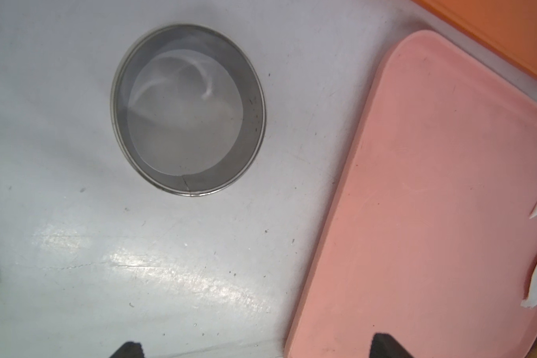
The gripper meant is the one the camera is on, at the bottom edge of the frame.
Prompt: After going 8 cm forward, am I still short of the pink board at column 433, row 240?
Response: Yes

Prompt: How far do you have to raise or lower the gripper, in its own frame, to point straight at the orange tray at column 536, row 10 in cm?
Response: 11.9 cm up

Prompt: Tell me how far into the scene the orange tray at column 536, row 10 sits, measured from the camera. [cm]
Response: 21.5 cm

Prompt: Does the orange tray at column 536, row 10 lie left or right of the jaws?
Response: Right

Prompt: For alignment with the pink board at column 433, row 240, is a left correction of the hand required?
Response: No

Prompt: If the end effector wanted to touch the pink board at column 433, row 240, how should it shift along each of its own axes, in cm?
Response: 18.7 cm right / 6.1 cm down / 14.6 cm forward

